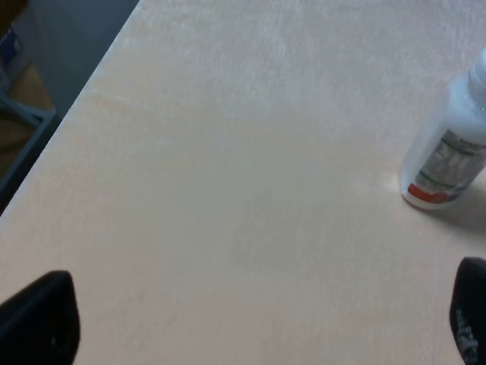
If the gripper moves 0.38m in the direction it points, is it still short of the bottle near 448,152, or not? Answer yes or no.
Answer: No.
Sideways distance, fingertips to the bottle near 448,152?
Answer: 15.6cm to the right.
